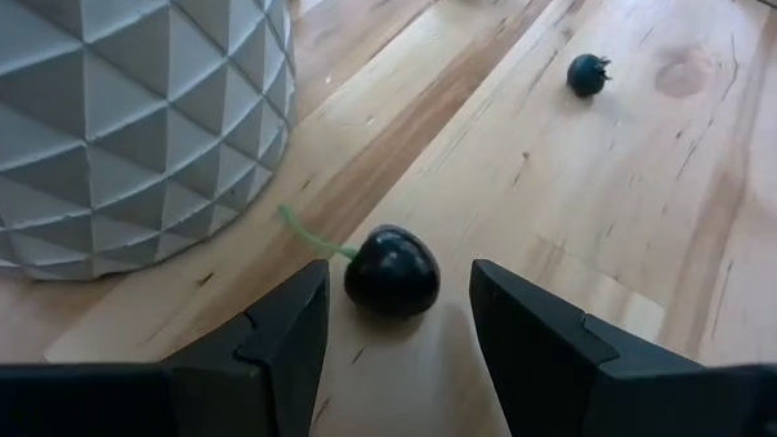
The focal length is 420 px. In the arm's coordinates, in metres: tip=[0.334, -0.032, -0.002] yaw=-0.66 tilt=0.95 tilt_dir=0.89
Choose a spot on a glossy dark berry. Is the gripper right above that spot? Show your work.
Glossy dark berry: at (391, 275)
Going straight down, the gripper lands at: (408, 281)
Gap right in the image ~ -0.005 m
Gap up in the image ~ 0.000 m
Image right, in the arm's axes = (cos(yaw), sin(yaw)) = (cos(-0.66), sin(-0.66)) = (0.790, -0.613)
Image up, in the arm's axes = (-sin(yaw), cos(yaw)) = (0.613, 0.790)
Move = gap right * image right + gap up * image up = -0.005 * (0.790, -0.613) + 0.000 * (0.613, 0.790) = (-0.004, 0.003) m
Goal = tip + move = (0.334, -0.032) + (-0.004, 0.003) = (0.330, -0.029) m
Length of the move = sqrt((-0.004)**2 + 0.003**2) = 0.005 m
Lined up (within 0.02 m)? 0.005 < 0.02, so yes
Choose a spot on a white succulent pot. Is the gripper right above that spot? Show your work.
White succulent pot: at (125, 88)
Going straight down, the gripper lands at: (408, 281)
Gap right in the image ~ -0.058 m
Gap up in the image ~ 0.016 m
Image right, in the arm's axes = (cos(yaw), sin(yaw)) = (cos(-0.66), sin(-0.66)) = (0.790, -0.613)
Image up, in the arm's axes = (-sin(yaw), cos(yaw)) = (0.613, 0.790)
Move = gap right * image right + gap up * image up = -0.058 * (0.790, -0.613) + 0.016 * (0.613, 0.790) = (-0.036, 0.048) m
Goal = tip + move = (0.334, -0.032) + (-0.036, 0.048) = (0.298, 0.016) m
Length of the move = sqrt((-0.036)**2 + 0.048**2) = 0.060 m
Lined up (within 0.02 m)? 0.060 >= 0.02, so no
